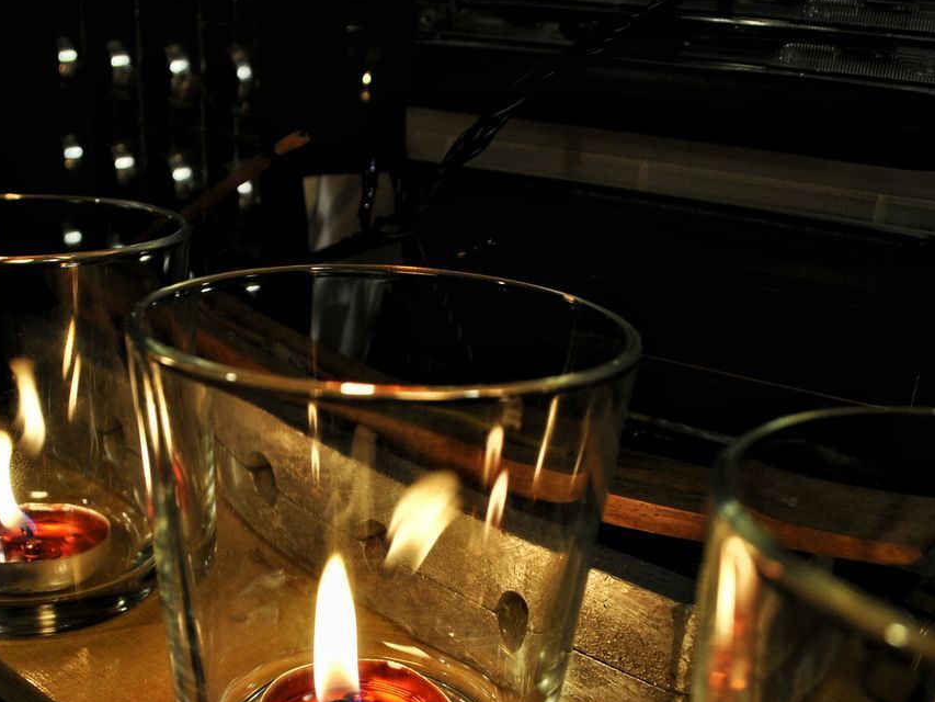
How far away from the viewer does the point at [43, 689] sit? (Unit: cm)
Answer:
32.9
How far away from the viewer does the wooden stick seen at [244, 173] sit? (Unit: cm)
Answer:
41.2
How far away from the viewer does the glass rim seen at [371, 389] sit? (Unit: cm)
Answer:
25.7
